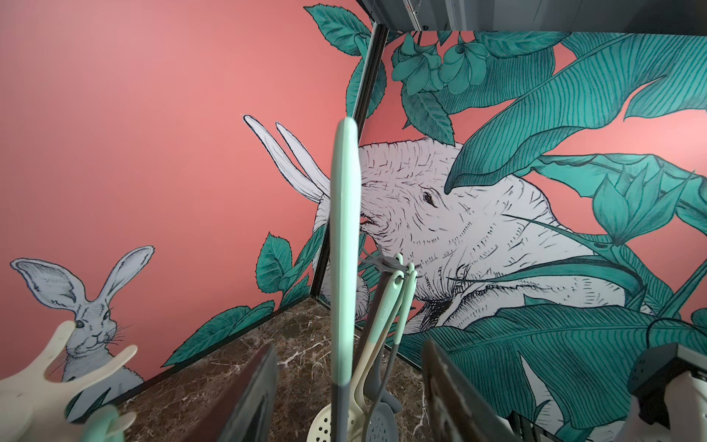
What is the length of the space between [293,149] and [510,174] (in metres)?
0.613

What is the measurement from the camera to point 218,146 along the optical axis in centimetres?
52.6

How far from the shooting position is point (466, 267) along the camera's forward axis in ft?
2.494

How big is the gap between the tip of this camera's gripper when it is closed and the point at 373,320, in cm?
27.7

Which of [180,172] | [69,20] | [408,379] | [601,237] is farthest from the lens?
[408,379]

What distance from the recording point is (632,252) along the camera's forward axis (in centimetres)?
58.0

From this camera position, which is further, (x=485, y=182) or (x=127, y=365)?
(x=485, y=182)

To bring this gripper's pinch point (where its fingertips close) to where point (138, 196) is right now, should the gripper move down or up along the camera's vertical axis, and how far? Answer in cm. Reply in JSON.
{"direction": "up", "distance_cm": 7.9}

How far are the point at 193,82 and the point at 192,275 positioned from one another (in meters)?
0.379

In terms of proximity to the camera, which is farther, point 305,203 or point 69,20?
point 305,203

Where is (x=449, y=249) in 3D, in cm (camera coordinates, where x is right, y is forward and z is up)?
(32.2, 78.3, -10.5)

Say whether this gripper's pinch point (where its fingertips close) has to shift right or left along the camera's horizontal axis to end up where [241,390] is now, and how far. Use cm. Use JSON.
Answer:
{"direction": "left", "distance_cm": 3.0}

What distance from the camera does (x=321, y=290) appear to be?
1044 mm

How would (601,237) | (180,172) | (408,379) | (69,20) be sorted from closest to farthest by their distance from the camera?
(69,20), (180,172), (601,237), (408,379)

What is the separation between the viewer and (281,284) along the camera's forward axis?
2.808 ft

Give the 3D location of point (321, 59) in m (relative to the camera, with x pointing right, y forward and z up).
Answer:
(-0.072, 0.697, 0.409)

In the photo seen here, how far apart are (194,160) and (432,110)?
2.213 feet

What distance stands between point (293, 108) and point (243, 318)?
1.935ft

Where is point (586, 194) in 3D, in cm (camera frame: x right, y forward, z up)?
(59.1, 61.1, 4.7)

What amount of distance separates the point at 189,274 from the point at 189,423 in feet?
0.872

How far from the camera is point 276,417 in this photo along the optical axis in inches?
20.59

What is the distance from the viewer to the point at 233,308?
2.298 feet

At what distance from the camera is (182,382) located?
1.752 ft

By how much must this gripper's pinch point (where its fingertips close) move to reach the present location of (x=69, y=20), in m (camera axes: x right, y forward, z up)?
(-0.349, 0.214, 0.279)

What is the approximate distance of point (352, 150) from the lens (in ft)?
0.204

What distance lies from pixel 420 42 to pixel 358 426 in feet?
3.087

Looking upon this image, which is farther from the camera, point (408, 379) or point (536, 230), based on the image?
point (408, 379)
